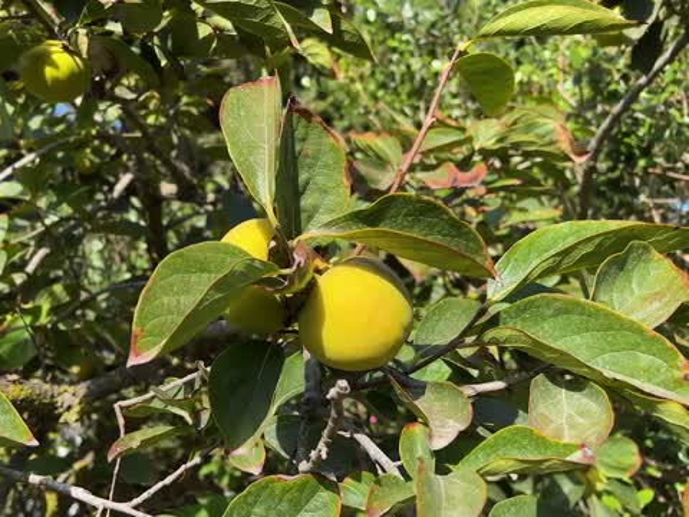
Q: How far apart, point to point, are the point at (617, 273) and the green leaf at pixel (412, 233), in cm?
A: 14.6 cm
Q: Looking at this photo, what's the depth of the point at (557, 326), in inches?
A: 25.8 in
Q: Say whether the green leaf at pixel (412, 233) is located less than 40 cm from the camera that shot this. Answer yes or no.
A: no
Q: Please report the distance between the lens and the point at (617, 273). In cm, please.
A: 67.8 cm
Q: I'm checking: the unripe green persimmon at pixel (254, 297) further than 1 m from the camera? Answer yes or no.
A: no
